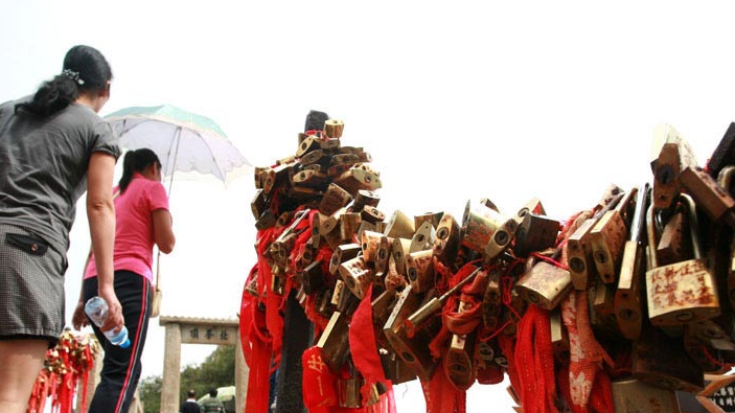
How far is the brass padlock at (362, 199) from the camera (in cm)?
171.0
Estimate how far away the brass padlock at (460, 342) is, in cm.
116.4
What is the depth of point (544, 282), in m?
1.006
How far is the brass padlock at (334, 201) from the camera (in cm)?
168.8
